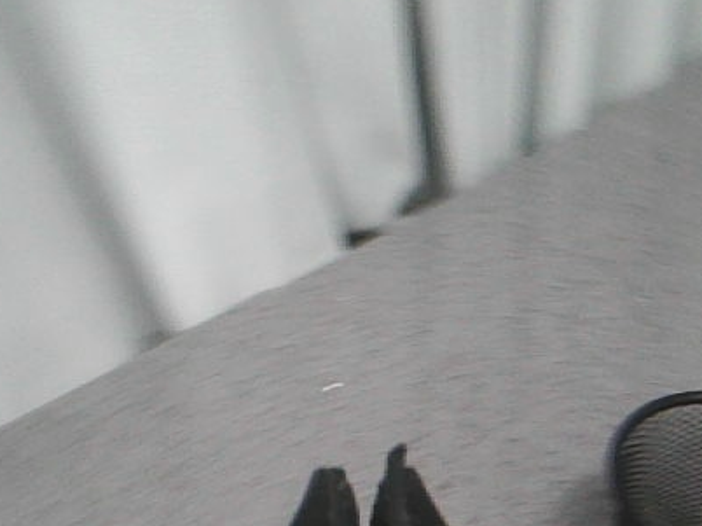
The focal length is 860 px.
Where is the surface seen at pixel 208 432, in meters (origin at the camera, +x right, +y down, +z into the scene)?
(-0.073, 0.086, 0.439)

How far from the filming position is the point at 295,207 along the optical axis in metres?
0.506

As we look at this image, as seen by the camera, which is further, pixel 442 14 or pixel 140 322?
pixel 442 14

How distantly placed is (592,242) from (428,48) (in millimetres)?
165

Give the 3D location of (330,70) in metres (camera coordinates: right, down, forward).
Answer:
(-0.012, -0.116, 0.525)

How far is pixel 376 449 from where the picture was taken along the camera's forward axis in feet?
1.395

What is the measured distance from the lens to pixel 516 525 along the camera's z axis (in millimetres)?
386

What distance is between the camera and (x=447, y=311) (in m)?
0.505

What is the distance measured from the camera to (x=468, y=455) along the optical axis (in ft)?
1.376

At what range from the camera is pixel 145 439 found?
1.431 ft

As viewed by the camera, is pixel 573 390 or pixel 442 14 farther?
pixel 442 14

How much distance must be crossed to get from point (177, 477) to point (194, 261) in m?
0.125

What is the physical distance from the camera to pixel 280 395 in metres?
0.457

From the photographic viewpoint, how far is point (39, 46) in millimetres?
397

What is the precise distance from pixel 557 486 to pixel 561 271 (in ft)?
0.540

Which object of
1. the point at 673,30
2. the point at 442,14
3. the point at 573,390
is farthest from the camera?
the point at 673,30

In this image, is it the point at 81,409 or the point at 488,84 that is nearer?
the point at 81,409

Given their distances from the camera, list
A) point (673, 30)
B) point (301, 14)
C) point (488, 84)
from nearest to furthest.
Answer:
1. point (301, 14)
2. point (488, 84)
3. point (673, 30)

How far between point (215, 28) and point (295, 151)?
0.093m

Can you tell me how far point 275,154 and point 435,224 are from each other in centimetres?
14.4

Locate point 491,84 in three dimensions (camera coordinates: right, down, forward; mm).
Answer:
(98, -124, 603)

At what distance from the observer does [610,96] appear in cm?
71.7

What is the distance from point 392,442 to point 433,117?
26.2cm
